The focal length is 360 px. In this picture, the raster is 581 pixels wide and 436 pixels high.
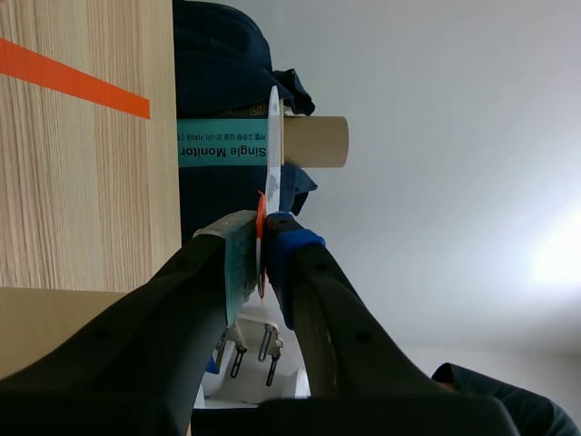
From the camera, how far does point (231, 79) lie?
17.76 inches

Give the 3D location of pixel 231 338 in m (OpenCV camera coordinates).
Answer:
(-0.381, 0.715, 2.071)

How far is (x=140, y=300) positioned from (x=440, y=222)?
1.299 m

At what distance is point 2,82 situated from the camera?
19.7 centimetres

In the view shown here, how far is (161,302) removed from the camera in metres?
0.072

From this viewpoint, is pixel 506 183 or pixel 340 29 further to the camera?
pixel 506 183

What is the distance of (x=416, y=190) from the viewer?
113.6cm

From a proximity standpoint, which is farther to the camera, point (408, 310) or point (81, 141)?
point (408, 310)

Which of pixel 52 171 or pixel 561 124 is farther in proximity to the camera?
pixel 561 124

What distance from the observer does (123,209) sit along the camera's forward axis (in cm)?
31.0

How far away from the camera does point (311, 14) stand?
29.69 inches

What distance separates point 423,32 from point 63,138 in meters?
0.756

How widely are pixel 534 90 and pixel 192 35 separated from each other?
0.799 m

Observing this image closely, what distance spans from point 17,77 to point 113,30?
0.115m

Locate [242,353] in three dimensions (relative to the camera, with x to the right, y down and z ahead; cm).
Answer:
(-34.9, 90.0, 231.4)

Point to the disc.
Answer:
(273, 127)

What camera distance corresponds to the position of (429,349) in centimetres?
218.6

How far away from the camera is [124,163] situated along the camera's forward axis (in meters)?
0.312
